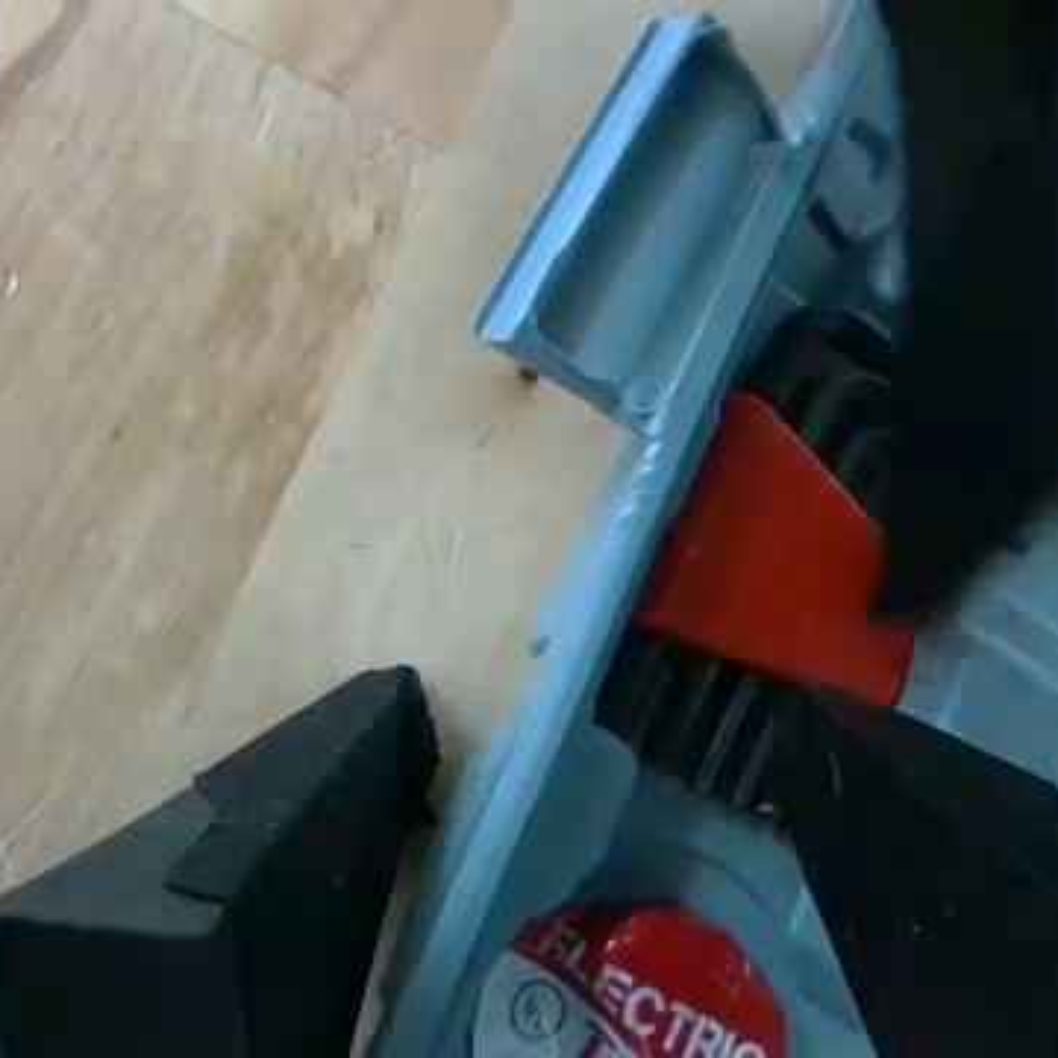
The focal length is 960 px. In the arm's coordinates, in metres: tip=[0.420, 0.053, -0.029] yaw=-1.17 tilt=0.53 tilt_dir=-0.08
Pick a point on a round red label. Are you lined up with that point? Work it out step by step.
Round red label: pixel (624, 985)
Going straight down, the gripper lands at: (586, 704)
Error right in the picture ~ 0.000 m
Error up in the picture ~ -0.028 m
Picture right, in the arm's axes = (cos(yaw), sin(yaw)) = (cos(-1.17), sin(-1.17)) = (0.390, -0.921)
Picture up, in the arm's axes = (-sin(yaw), cos(yaw)) = (0.921, 0.390)
Move = error right * picture right + error up * picture up = 0.000 * (0.390, -0.921) + (-0.028) * (0.921, 0.390) = (-0.026, -0.011) m
Target = tip + move = (0.420, 0.053) + (-0.026, -0.011) = (0.394, 0.042) m
Distance to move = sqrt((-0.026)**2 + (-0.011)**2) = 0.028 m
Lined up (within 0.02 m)? 0.028 >= 0.02, so no
